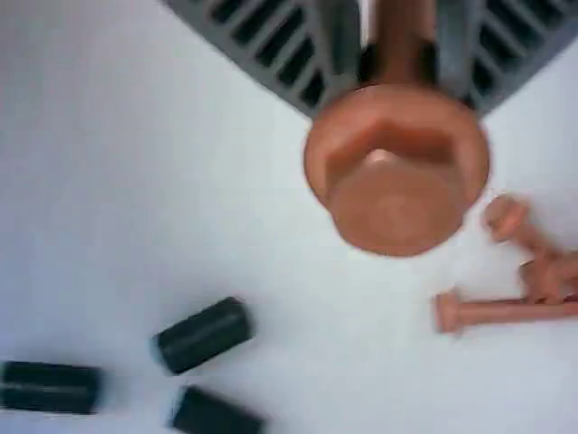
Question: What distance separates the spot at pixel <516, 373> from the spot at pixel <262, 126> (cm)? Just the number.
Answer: 25.3

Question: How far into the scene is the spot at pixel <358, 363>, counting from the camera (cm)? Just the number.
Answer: 29.3

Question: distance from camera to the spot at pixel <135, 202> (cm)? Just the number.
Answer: 30.2

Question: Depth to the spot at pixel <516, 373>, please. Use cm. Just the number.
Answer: 28.6

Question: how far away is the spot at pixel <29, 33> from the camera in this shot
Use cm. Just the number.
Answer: 31.9

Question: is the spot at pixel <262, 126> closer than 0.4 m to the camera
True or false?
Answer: true

